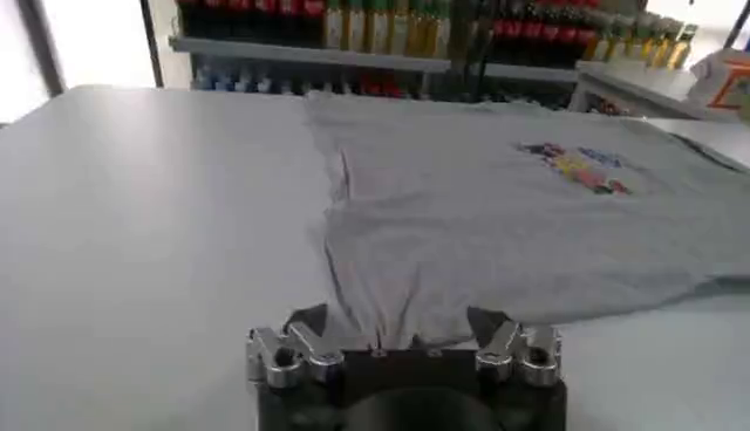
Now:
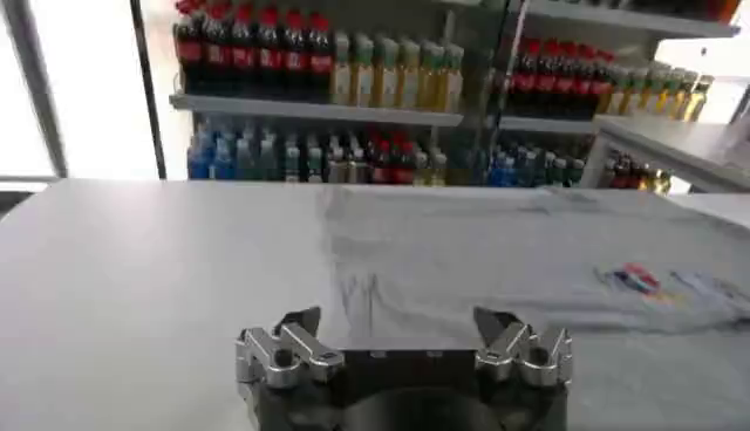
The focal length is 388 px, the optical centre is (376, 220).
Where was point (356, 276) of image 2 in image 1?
[331, 152]
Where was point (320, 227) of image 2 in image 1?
[304, 123]
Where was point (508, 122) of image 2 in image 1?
[493, 69]
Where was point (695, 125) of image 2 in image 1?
[678, 74]
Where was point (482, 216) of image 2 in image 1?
[444, 122]
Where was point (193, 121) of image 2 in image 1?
[192, 66]
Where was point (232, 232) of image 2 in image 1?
[231, 123]
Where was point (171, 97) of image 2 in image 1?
[170, 39]
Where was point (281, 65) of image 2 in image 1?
[275, 7]
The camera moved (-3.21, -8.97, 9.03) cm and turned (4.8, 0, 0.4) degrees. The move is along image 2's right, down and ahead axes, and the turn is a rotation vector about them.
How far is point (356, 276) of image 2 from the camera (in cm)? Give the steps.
Same point in image 1: (331, 152)
Lens distortion: small
Corrected for the turn = (331, 152) rotated by (-4.8, 0, -0.4) degrees = (331, 185)
Disparity in y = 185 - 276 = -91 px
Pixels from centre = 185 - 220 = -35 px
Depth = (focal length · move down - pixels from centre · move ahead) / disparity = (388 · (-8.97) - (-35) · 9.03) / (-91) = (-3480.36 - (-316.05)) / (-91) = -3164.31 / (-91) = 34.8 cm
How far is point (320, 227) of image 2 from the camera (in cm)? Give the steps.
Same point in image 1: (304, 123)
Lens distortion: small
Corrected for the turn = (304, 123) rotated by (-4.8, 0, -0.4) degrees = (305, 157)
Disparity in y = 157 - 227 = -70 px
Pixels from centre = 157 - 220 = -63 px
Depth = (focal length · move down - pixels from centre · move ahead) / disparity = (388 · (-8.97) - (-63) · 9.03) / (-70) = (-3480.36 - (-568.89)) / (-70) = -2911.47 / (-70) = 41.6 cm
